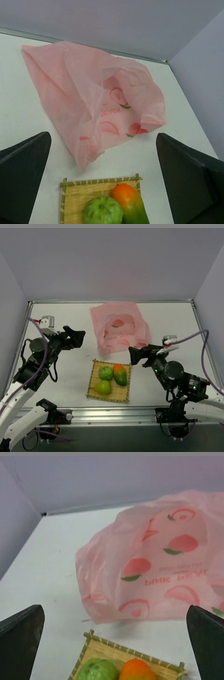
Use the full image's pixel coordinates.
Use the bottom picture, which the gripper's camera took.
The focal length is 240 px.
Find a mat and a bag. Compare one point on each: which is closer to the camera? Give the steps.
Mat: at (165, 668), depth ≈ 40.2 cm
Bag: at (183, 565), depth ≈ 52.5 cm
Depths: 40.2 < 52.5
Closer to the camera: mat
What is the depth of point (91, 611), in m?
0.436
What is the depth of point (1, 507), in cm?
85.1
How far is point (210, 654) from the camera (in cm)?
11.1
